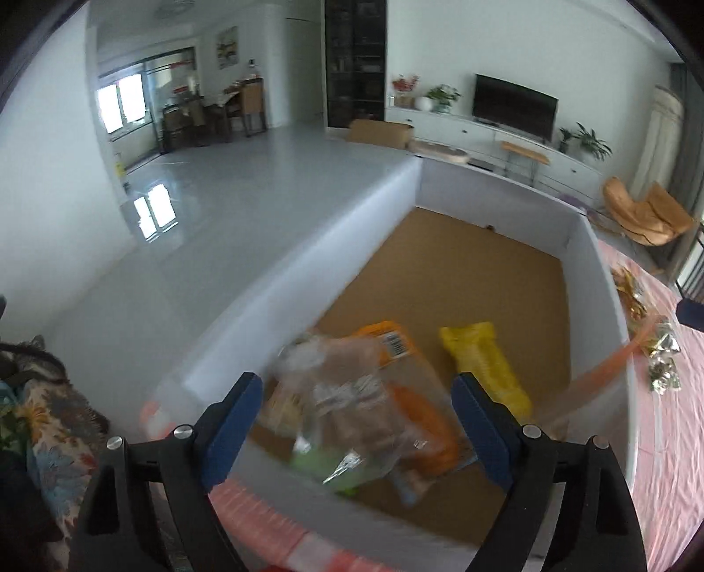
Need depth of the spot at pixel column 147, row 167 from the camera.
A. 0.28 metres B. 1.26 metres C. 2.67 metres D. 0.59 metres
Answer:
C
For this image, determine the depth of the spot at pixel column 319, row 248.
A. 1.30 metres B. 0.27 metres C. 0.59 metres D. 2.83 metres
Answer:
B
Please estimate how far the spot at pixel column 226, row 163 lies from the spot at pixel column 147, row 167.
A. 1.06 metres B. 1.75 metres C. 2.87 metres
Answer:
B
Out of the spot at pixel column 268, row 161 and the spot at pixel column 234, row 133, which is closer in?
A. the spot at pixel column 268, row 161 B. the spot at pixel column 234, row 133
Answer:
A
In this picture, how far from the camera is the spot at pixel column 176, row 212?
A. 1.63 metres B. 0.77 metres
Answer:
A
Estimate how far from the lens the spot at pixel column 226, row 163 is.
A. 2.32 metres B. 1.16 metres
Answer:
A
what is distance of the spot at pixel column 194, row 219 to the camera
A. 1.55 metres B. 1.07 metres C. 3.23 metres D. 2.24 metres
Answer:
A
